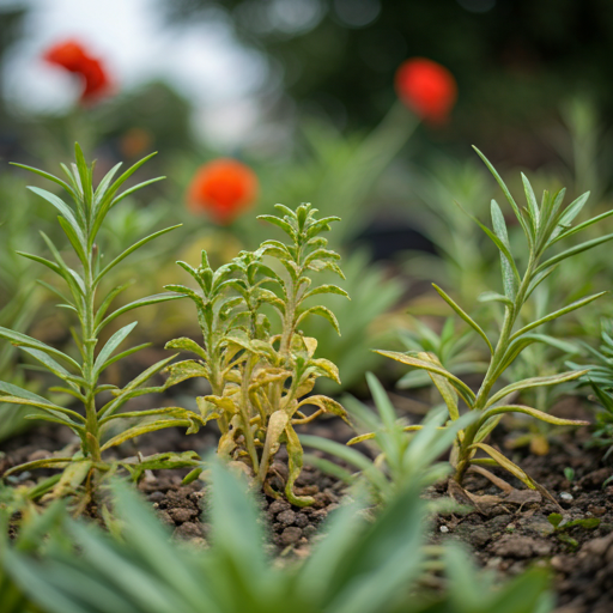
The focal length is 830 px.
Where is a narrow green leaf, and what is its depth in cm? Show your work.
Pixel: (532, 414)
Endpoints: (485, 411), (588, 422)
Size in pixels = sqrt((588 - 485)**2 + (422 - 411)**2) = 104 px
Real size ~ 5.9 cm
Depth = focal length * real size / size in pixels = 830 * 5.9 / 104 = 47.1 cm
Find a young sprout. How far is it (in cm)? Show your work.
Pixel: (258, 353)
Endpoints: (255, 483), (277, 205)
Size in pixels = sqrt((277 - 255)**2 + (483 - 205)**2) = 279 px
Real size ~ 16.3 cm
Depth = focal length * real size / size in pixels = 830 * 16.3 / 279 = 48.5 cm
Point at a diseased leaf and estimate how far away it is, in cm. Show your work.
Pixel: (435, 370)
Endpoints: (377, 350), (474, 395)
Size in pixels = sqrt((474 - 377)**2 + (395 - 350)**2) = 107 px
Real size ~ 6.6 cm
Depth = focal length * real size / size in pixels = 830 * 6.6 / 107 = 51.2 cm
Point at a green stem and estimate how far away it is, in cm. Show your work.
Pixel: (495, 369)
Endpoints: (456, 479), (533, 252)
Size in pixels = sqrt((533 - 456)**2 + (479 - 252)**2) = 240 px
Real size ~ 14.3 cm
Depth = focal length * real size / size in pixels = 830 * 14.3 / 240 = 49.5 cm
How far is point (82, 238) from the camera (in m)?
0.490
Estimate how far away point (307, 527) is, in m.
0.480
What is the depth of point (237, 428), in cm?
48.7
